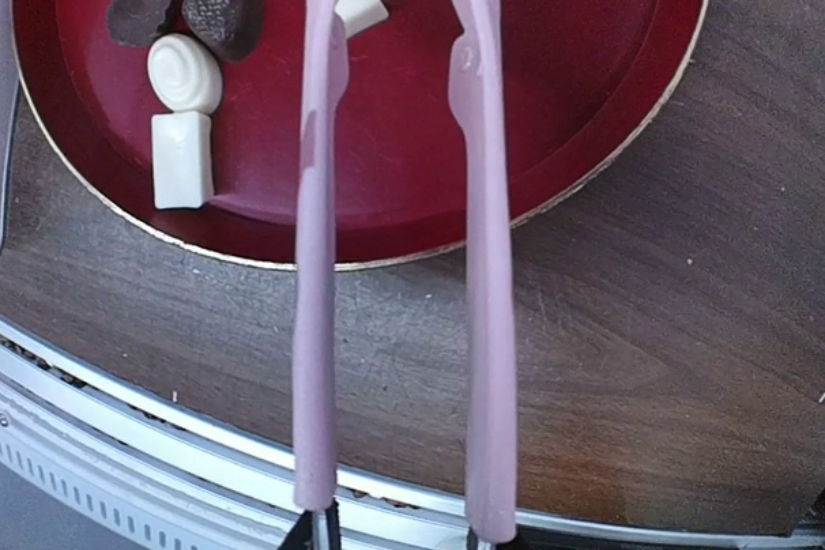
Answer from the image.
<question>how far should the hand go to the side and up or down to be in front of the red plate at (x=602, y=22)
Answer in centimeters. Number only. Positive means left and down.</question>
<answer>-7.8, -11.6</answer>
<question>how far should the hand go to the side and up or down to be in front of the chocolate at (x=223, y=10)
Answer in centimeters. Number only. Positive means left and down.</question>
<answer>6.4, -11.7</answer>
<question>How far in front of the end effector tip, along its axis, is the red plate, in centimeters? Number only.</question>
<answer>11.4</answer>
